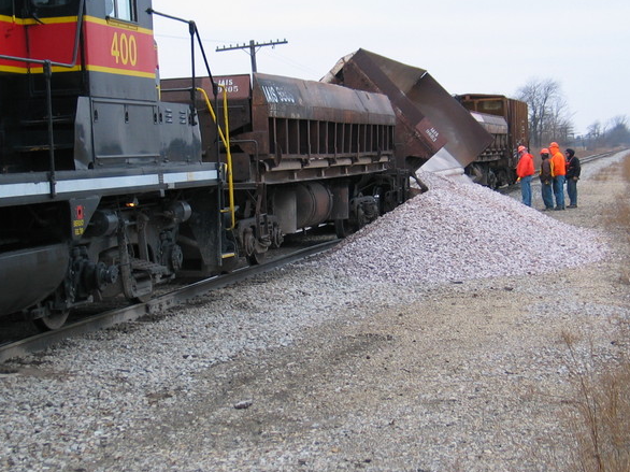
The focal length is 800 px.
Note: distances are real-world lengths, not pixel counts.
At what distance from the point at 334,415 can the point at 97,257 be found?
3349 millimetres

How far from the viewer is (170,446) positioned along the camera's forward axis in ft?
15.5

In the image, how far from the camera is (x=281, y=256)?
12764 mm

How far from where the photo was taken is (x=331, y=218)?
14.8 metres

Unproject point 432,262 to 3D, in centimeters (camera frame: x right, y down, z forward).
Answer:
(166, 38, 1130)

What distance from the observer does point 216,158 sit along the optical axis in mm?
9962

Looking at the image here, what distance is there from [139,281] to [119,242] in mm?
690

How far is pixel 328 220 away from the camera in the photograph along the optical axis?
1514 centimetres

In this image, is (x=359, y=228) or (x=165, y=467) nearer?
(x=165, y=467)

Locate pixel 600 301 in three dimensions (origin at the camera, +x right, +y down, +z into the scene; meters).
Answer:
(3.07, 0.71, 8.69)

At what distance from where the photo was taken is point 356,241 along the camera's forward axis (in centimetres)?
1252

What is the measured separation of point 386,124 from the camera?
16.5 meters

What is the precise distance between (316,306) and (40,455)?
4650 millimetres

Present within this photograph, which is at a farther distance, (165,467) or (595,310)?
(595,310)

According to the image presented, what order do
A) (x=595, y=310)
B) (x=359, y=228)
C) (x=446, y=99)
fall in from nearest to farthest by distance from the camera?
(x=595, y=310) → (x=359, y=228) → (x=446, y=99)

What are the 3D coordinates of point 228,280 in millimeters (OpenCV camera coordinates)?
(-1144, 583, 10482)

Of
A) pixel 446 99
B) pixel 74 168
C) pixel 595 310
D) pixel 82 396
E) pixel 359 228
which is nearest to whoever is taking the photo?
pixel 82 396

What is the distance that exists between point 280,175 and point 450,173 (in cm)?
955

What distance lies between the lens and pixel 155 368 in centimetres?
644

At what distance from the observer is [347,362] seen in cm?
650

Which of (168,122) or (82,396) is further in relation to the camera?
(168,122)

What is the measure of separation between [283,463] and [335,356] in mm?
2396

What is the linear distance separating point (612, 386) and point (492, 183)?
950 inches
